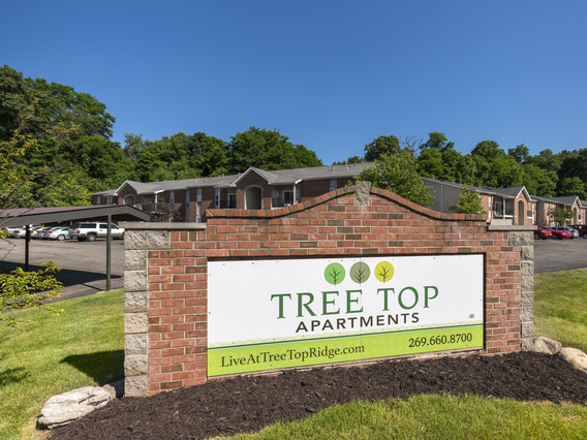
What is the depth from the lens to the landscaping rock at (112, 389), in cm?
397.0
